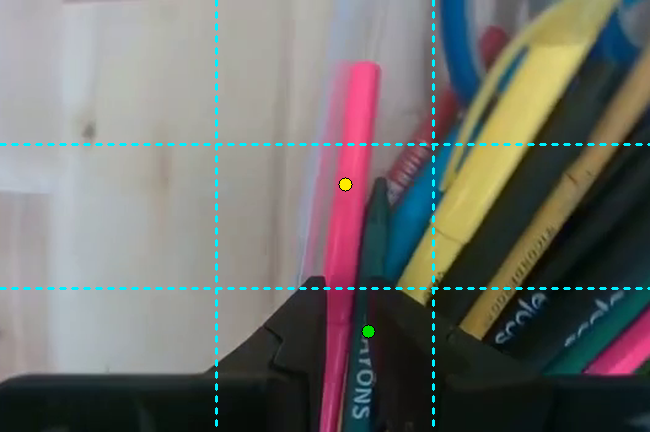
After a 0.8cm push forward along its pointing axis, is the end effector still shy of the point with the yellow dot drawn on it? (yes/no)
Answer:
yes
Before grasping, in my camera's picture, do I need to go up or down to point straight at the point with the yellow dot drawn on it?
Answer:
up
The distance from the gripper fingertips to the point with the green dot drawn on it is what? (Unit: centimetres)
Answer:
roughly 1.3cm
